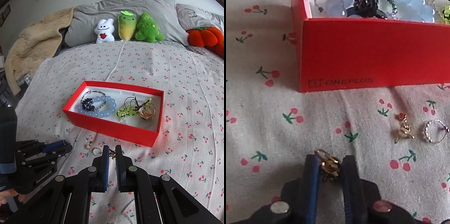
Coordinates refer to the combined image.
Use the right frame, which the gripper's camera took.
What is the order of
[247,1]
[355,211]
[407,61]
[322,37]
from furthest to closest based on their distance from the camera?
1. [247,1]
2. [407,61]
3. [322,37]
4. [355,211]

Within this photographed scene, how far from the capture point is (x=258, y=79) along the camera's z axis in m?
0.136

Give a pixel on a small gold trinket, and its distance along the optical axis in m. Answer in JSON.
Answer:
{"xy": [327, 165], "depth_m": 0.118}

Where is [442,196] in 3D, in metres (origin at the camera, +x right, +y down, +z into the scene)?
(0.062, 0.050, 0.120)

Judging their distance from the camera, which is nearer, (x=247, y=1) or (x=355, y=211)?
(x=355, y=211)

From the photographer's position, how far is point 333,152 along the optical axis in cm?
12.5

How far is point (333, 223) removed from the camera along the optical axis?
0.106m

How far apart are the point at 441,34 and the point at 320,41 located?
6.9 centimetres

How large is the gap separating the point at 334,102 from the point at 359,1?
0.203 feet

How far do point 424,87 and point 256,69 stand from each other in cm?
11.7

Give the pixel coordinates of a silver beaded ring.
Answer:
(436, 130)

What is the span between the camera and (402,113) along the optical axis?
5.79 inches

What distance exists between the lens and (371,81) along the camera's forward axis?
146mm

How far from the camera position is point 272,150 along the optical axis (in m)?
0.118

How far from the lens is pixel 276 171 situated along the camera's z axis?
0.114m

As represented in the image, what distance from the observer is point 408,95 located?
15.5 centimetres

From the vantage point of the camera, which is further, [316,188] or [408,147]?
[408,147]

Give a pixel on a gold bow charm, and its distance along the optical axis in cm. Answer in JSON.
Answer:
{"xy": [401, 129], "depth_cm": 14.1}

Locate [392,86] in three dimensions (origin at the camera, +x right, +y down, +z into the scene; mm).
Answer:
(38, -18, 157)

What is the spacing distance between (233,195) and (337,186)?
54 mm
